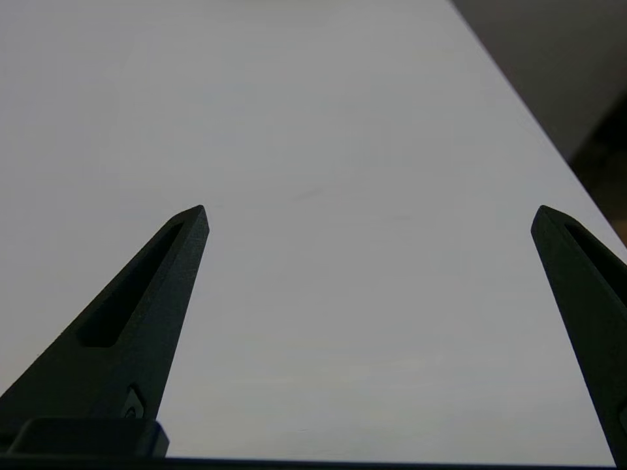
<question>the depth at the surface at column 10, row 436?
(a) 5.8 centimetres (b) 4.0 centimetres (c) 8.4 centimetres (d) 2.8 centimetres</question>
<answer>a</answer>
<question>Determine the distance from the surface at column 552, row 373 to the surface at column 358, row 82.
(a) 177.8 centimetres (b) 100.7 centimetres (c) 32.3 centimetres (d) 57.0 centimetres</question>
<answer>c</answer>
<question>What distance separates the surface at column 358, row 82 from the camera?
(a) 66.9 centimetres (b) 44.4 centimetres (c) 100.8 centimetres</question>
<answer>b</answer>
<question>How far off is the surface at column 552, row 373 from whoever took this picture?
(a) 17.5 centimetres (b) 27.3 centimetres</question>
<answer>b</answer>
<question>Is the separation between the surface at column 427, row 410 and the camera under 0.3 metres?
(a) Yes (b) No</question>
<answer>a</answer>
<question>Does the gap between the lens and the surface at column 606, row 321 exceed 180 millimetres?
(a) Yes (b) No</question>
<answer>b</answer>
